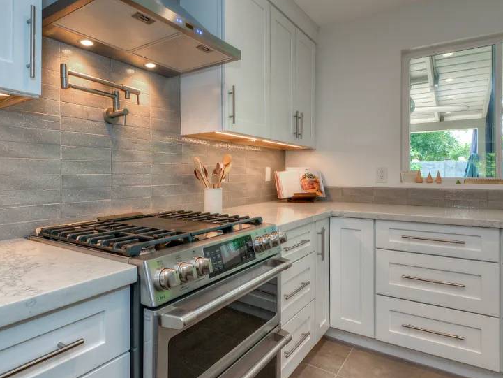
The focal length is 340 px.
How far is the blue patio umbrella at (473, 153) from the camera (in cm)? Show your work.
Opposite edges: (472, 129), (472, 177)
True size ≈ 34.6 cm
Apparent size = 177 - 129 = 48 px
Distance = focal length · true size / apparent size = 340 · 34.6 / 48 = 245.1 cm
